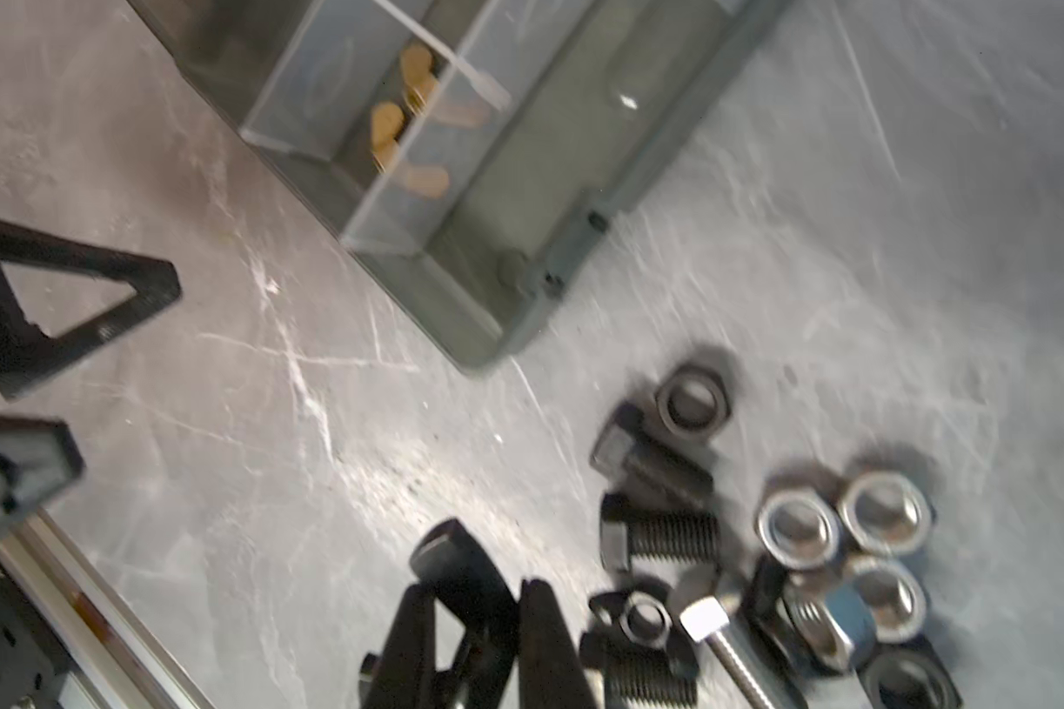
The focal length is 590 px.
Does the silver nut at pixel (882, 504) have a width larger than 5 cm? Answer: No.
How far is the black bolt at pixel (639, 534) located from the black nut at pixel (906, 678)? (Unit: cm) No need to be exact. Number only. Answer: 8
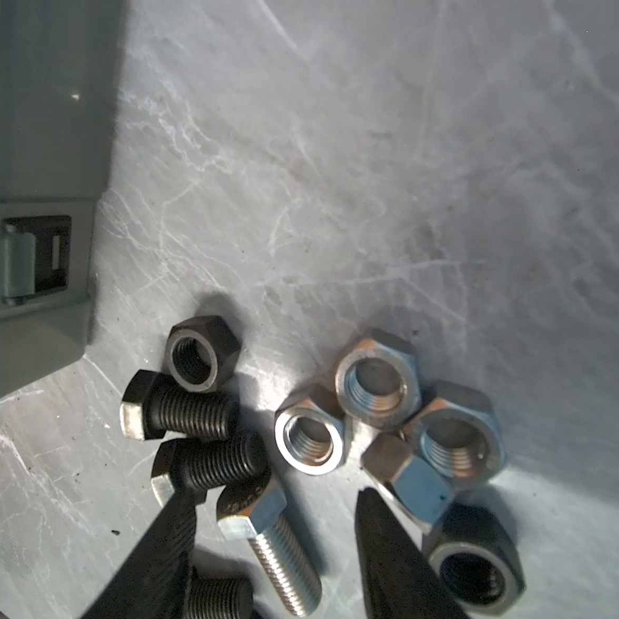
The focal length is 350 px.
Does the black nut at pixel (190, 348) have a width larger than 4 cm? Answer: No.
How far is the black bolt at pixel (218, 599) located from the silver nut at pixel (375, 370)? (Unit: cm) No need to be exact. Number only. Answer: 11
